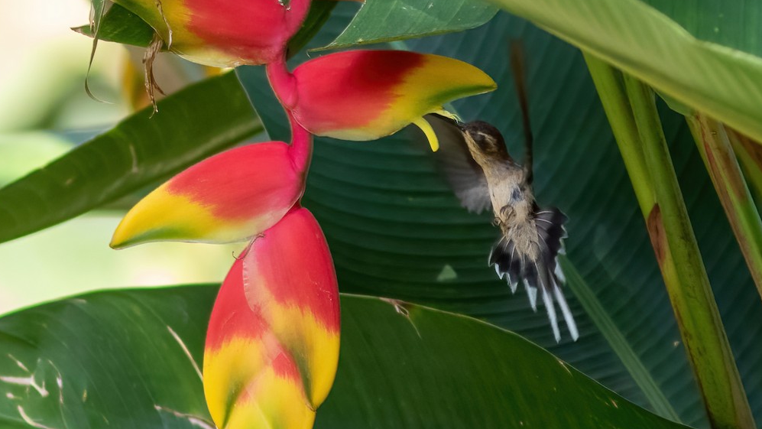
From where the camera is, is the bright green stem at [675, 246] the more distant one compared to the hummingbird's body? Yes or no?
No.
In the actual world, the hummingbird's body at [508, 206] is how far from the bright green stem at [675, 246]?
Roughly 3.7 in.
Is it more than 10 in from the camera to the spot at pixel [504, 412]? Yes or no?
Yes.
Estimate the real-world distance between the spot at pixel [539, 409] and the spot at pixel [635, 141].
Roughly 4.6 in.
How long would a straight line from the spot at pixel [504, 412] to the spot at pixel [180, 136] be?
Roughly 9.2 in.
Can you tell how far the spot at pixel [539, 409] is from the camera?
Roughly 18.1 in.
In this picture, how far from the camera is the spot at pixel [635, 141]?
Roughly 17.1 in.
